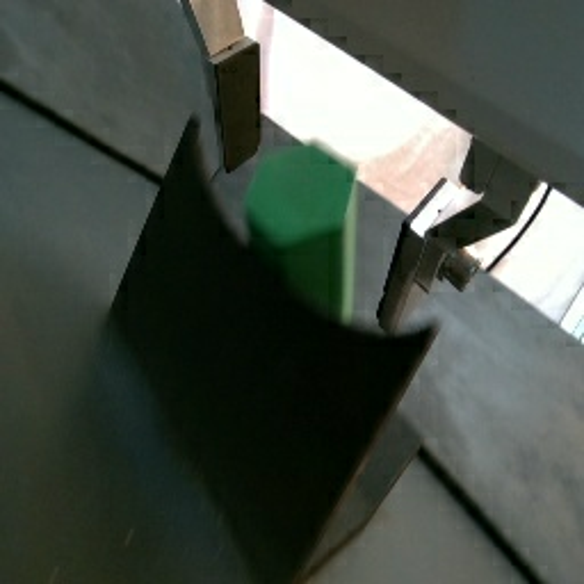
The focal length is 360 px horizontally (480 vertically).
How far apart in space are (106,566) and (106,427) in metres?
0.04

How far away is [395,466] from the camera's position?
0.572ft

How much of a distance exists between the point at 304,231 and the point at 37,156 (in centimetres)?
23.1

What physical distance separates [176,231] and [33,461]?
3.13 inches

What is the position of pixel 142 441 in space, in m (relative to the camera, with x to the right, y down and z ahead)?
(-0.047, 0.036, 0.117)

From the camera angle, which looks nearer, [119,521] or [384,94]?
[119,521]

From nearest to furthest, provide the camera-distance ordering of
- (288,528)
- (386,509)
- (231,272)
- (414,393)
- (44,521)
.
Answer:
(44,521) → (288,528) → (231,272) → (386,509) → (414,393)

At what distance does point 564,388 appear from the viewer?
323mm

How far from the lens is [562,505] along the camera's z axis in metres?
0.27

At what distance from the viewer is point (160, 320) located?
0.476ft

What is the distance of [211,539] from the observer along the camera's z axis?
0.10m

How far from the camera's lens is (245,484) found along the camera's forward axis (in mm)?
114

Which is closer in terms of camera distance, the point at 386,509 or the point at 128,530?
the point at 128,530

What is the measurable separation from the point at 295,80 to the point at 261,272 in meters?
0.67

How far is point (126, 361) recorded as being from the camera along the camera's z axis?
143mm

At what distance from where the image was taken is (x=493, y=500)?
0.27 meters

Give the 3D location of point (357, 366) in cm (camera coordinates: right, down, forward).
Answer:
(2.0, 1.5, 10.0)

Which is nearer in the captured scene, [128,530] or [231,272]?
[128,530]

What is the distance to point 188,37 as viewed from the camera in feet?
1.62

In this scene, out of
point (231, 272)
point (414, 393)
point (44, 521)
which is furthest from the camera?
point (414, 393)

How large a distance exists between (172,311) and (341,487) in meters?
0.08

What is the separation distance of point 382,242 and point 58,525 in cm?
39.9

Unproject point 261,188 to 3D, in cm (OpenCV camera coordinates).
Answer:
(-0.8, -2.8, 12.5)
